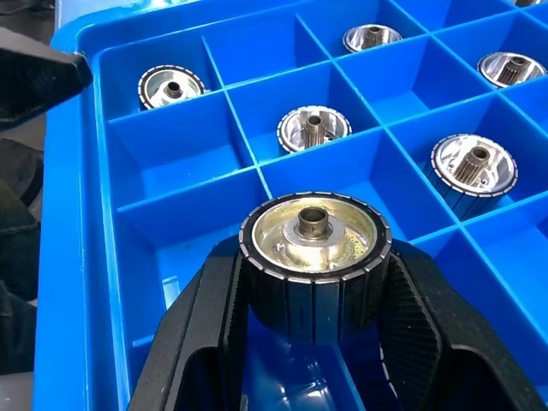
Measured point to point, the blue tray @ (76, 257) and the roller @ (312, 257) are 7cm apart.
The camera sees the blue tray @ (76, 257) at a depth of 10cm.
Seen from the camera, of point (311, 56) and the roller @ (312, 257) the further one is point (311, 56).
